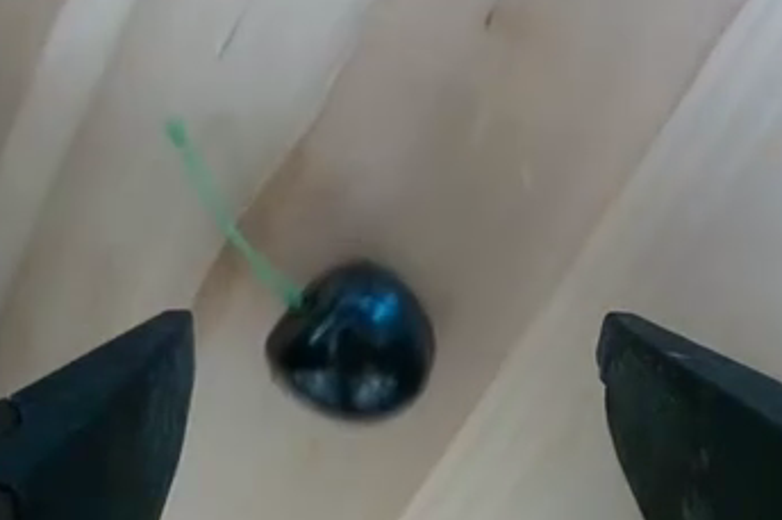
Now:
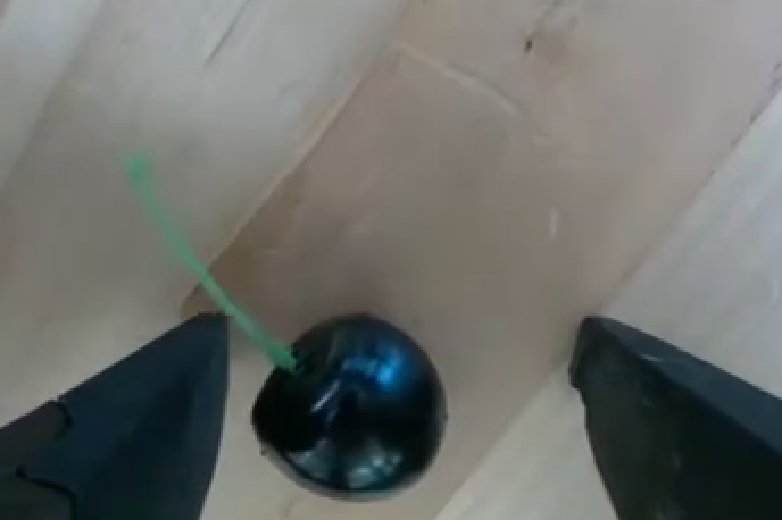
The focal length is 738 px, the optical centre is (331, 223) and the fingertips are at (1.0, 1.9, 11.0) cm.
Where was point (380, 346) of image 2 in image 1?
[375, 289]
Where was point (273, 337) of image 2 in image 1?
[290, 282]
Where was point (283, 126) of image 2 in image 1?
[289, 100]
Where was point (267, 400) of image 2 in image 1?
[278, 336]
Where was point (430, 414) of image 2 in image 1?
[418, 346]
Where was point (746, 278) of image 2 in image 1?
[696, 221]
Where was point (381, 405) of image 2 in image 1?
[374, 337]
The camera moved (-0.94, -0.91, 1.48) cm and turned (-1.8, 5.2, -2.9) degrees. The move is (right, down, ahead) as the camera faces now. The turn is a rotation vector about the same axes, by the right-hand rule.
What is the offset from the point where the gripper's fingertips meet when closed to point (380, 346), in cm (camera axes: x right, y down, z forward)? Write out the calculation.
Same point in image 1: (375, 289)
Lens distortion: small
Without the rotation = (375, 289) rotated by (1.8, -5.2, 2.9) degrees = (305, 266)
Parallax in y = 266 - 346 = -80 px
Pixels from centre = 266 - 223 = 43 px
Depth = (focal length * move down - pixels from centre * move ahead) / parallax = (738 * (-0.91) - 43 * 1.48) / (-80) = (-671.58 - 63.64) / (-80) = -735.22 / (-80) = 9.2 cm
Right of the camera = (x - centre x) * depth / focal length = (380 - 331) * 9.2 / 738 = 0.6 cm
Down from the camera = (y - centre y) * depth / focal length = (346 - 223) * 9.2 / 738 = 1.5 cm
Offset = (right, down, depth) - fingertips = (0.6, 1.5, 9.2) - (1.0, 1.9, 11.0) = (-0.4, -0.4, -1.8) cm
Between the fingers? yes
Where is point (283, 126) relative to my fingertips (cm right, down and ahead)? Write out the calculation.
Same point in image 1: (289, 100)
Lens distortion: small
Without the rotation = (289, 100) rotated by (1.8, -5.2, 2.9) degrees = (228, 71)
Parallax in x = 228 - 283 = -55 px
Pixels from centre = 228 - 331 = -103 px
Depth = (focal length * move right - pixels from centre * move ahead) / parallax = (738 * (-0.94) - (-103) * 1.48) / (-55) = (-693.72 - (-152.44)) / (-55) = -541.28 / (-55) = 9.8 cm
Right of the camera = (x - centre x) * depth / focal length = (283 - 331) * 9.8 / 738 = -0.6 cm
Down from the camera = (y - centre y) * depth / focal length = (126 - 223) * 9.8 / 738 = -1.3 cm
Offset = (right, down, depth) - fingertips = (-0.6, -1.3, 9.8) - (1.0, 1.9, 11.0) = (-1.6, -3.2, -1.2) cm
Between the fingers? no
